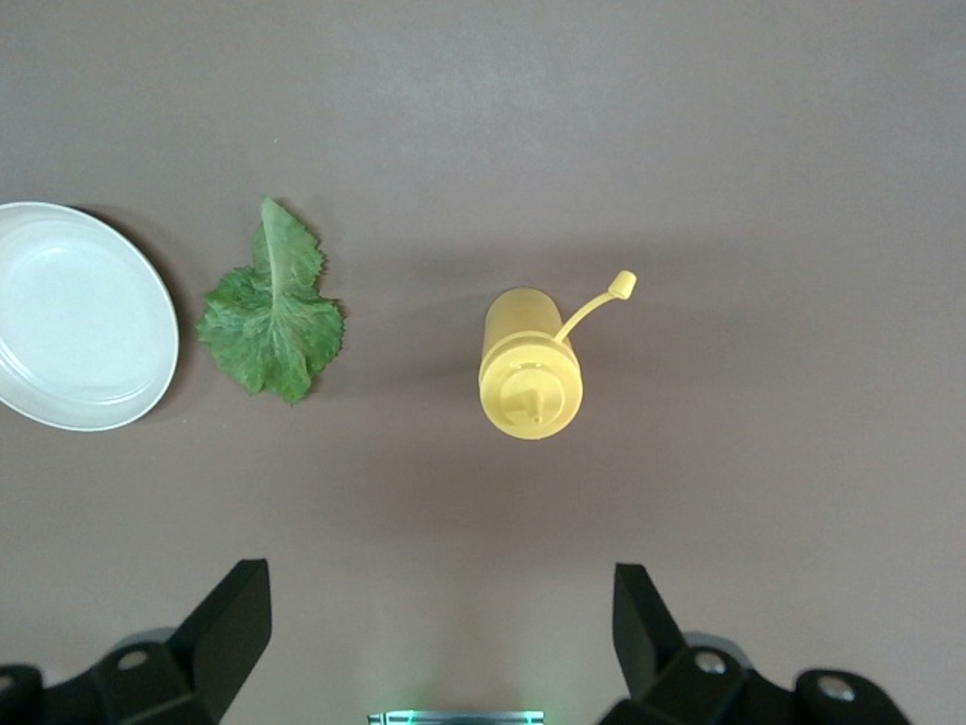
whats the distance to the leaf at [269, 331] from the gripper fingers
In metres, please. about 0.384 metres
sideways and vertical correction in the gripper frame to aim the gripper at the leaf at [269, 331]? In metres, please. left by 0.171 metres and up by 0.049 metres
